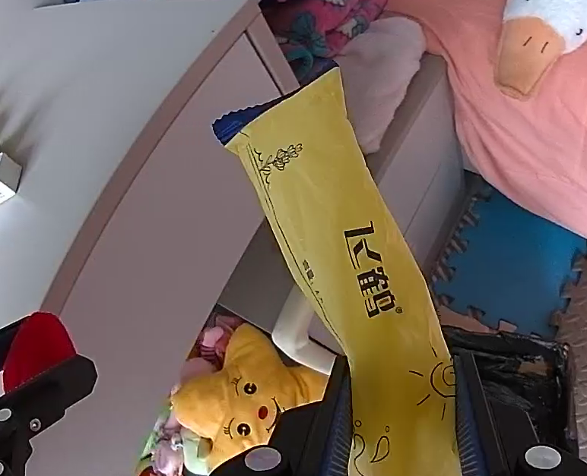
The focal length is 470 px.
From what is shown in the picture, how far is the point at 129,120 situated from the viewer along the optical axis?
308mm

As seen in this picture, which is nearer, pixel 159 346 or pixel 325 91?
pixel 325 91

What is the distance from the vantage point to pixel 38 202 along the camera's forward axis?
0.319 metres

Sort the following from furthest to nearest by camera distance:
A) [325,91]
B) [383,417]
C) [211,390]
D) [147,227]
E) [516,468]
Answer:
[211,390] → [147,227] → [325,91] → [383,417] → [516,468]

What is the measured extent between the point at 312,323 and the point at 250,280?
0.328 ft

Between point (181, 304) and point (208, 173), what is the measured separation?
0.368 feet

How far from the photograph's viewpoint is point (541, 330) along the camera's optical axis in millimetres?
815

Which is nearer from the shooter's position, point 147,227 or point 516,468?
point 516,468

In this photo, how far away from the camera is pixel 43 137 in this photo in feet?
1.170

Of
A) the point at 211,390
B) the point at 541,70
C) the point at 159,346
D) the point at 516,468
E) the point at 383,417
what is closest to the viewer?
the point at 516,468

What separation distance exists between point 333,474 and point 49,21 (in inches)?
24.72

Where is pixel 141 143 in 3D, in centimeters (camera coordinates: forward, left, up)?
(30.0, 10.4, 6.2)

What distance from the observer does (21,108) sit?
41.0cm

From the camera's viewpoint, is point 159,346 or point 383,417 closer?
point 383,417

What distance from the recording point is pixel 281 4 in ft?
1.888

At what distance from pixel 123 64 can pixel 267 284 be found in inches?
13.11

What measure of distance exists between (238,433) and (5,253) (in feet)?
2.178

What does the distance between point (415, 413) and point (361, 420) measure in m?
0.014

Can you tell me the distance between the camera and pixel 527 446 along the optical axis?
72 millimetres

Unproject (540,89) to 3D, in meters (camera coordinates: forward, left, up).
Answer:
(0.567, -0.337, 0.216)

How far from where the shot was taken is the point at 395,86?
1.989 feet

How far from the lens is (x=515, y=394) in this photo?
2.469 feet

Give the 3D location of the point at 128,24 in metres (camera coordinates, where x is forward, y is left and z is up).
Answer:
(0.381, 0.161, 0.192)
